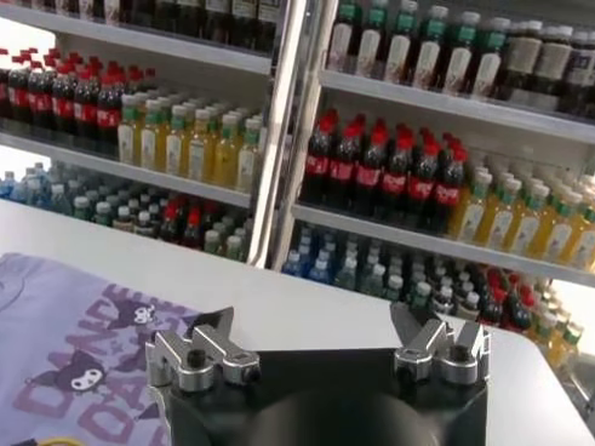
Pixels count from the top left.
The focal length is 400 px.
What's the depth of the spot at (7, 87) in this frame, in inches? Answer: 46.7 inches
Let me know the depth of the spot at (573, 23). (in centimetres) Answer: 117.6 centimetres
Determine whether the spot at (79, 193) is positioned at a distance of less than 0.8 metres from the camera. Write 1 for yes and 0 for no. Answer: 0
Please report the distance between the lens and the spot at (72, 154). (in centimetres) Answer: 117.7 centimetres
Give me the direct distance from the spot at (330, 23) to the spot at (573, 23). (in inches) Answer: 30.6 inches
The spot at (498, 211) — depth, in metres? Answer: 1.023 metres
